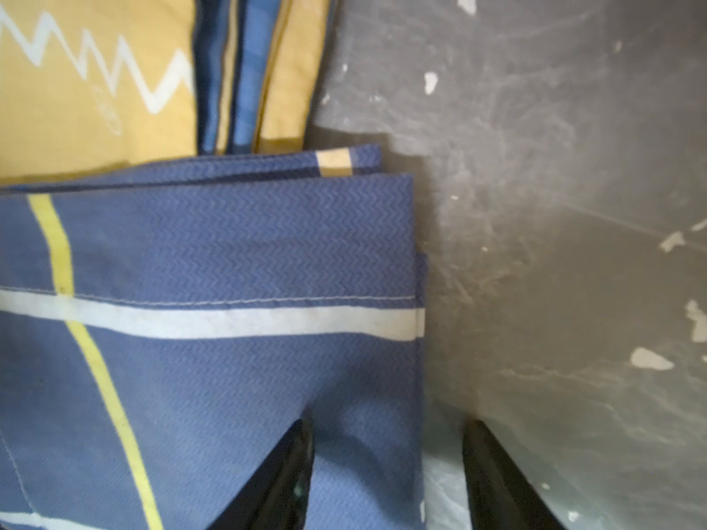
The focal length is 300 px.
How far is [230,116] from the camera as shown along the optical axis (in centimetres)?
8.3

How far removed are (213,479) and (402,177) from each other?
116 millimetres

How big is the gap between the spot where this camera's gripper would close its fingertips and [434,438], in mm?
20

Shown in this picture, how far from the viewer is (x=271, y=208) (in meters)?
0.081

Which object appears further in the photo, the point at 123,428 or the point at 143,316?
the point at 123,428

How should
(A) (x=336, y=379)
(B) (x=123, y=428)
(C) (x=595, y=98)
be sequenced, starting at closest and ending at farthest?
(C) (x=595, y=98)
(A) (x=336, y=379)
(B) (x=123, y=428)

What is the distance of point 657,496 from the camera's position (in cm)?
8.0

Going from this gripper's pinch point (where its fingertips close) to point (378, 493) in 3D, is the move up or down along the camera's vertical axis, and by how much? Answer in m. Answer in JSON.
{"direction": "down", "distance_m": 0.019}

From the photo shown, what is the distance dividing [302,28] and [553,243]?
0.272 feet

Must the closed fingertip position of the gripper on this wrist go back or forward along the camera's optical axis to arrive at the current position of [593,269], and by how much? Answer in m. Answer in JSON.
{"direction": "back", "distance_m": 0.021}

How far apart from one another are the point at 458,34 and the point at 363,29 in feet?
0.080

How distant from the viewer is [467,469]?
8.6cm

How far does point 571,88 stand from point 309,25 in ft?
0.216

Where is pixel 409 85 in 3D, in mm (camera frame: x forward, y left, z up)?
(78, -15, 44)

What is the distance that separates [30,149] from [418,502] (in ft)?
0.531

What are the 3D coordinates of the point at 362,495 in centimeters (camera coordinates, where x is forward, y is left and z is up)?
(9.9, -0.3, -7.2)

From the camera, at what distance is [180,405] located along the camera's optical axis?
4.04 inches

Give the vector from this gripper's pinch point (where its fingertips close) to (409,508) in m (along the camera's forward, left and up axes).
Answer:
(0.003, -0.010, -0.024)

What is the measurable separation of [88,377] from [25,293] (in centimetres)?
3.3

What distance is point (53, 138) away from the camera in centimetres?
9.8

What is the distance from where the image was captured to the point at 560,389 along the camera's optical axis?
0.082 metres

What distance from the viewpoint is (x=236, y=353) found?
0.095m

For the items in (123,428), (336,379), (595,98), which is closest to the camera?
(595,98)

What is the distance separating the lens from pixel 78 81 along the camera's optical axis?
0.291 feet

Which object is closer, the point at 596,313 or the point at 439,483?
the point at 596,313

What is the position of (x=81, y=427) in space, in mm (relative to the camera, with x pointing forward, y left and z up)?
(124, 104, -58)

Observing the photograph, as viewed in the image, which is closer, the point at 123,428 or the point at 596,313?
the point at 596,313
